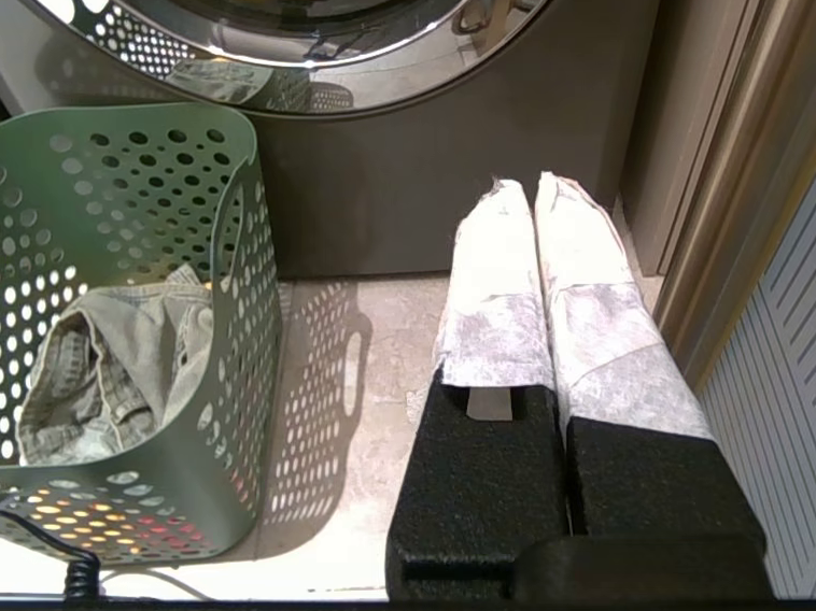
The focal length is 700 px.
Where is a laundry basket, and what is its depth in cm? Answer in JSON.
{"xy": [96, 196], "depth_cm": 73.1}
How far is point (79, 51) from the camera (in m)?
0.62
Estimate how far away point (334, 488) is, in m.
0.72
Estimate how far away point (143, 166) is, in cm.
70.9
